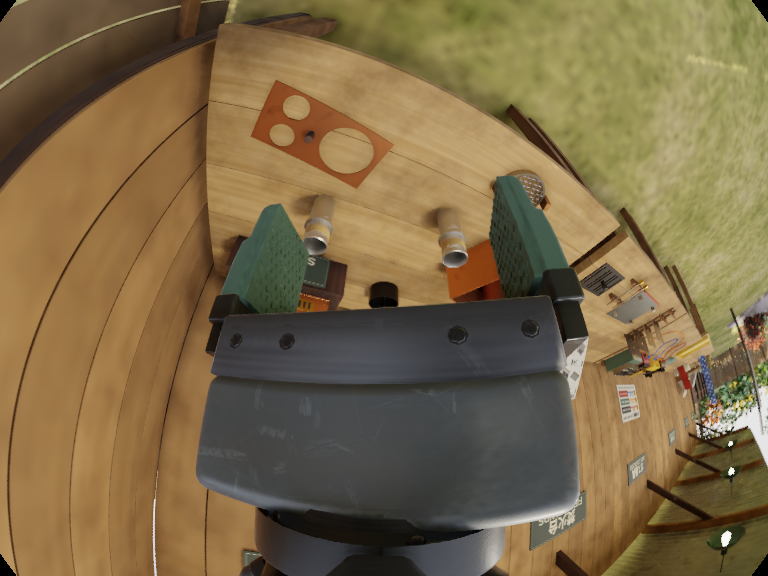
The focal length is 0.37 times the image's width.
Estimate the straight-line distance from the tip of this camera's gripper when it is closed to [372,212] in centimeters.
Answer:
47.5

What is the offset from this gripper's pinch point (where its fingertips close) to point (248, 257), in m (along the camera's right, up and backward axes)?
(-0.056, -0.021, 0.026)

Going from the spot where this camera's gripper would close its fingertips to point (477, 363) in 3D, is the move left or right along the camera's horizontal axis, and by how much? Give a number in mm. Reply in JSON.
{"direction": "right", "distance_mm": 18}

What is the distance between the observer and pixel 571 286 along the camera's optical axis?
69mm

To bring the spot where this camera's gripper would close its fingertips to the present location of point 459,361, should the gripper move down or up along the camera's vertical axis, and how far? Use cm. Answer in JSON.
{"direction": "down", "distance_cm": 4.9}

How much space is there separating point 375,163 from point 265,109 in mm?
222

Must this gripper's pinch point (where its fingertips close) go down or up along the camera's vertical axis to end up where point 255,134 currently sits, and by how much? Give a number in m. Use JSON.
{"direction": "up", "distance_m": 0.243}

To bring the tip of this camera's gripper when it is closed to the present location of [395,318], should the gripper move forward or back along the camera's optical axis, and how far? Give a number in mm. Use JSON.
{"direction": "back", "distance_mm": 59}

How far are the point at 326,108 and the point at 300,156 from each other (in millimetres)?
110

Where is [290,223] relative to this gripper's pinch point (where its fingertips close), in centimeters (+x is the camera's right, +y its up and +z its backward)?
(-4.8, -0.2, -0.1)

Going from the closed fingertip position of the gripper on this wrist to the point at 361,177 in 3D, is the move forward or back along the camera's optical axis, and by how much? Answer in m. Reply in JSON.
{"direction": "forward", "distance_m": 0.378}

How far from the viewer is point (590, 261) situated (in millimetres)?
661

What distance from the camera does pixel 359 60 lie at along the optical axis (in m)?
0.320

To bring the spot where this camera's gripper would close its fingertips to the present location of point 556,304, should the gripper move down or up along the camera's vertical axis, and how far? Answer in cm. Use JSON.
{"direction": "down", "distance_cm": 3.7}

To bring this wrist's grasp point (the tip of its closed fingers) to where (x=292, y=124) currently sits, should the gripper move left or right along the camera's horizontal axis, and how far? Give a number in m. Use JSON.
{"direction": "left", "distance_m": 0.159}

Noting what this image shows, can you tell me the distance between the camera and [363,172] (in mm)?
496

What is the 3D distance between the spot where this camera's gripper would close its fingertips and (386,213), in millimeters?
475

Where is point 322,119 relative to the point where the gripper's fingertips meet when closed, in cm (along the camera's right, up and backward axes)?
(-10.5, 24.7, -27.6)

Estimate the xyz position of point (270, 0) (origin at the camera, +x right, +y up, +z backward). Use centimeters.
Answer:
(-44.1, 111.7, -61.4)
